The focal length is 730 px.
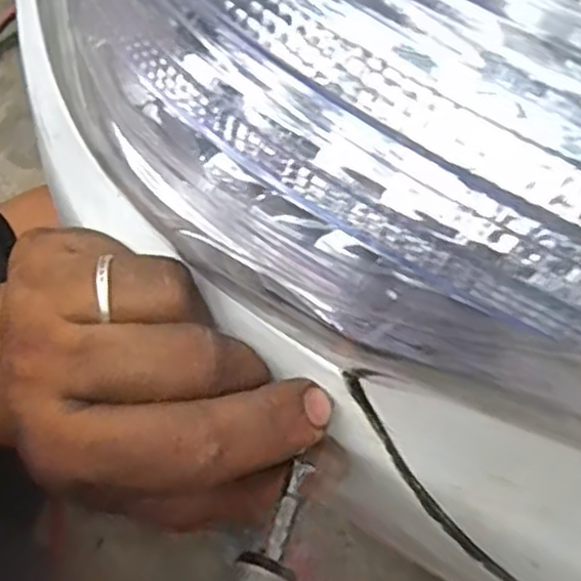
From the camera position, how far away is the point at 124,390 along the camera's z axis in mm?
210

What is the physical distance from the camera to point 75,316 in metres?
0.22

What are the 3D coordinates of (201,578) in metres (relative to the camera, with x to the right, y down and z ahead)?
(-0.105, 0.305, 0.878)

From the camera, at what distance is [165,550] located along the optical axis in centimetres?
87.3

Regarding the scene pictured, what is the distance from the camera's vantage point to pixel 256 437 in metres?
0.21

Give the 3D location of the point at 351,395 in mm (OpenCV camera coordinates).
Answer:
(16, 29, 235)

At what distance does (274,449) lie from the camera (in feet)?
0.72

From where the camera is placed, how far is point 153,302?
0.22 metres

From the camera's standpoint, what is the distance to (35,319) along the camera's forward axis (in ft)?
0.72

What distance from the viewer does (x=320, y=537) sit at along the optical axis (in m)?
0.89

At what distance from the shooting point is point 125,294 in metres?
0.22

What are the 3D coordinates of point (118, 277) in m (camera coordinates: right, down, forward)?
(-0.052, -0.004, 0.218)
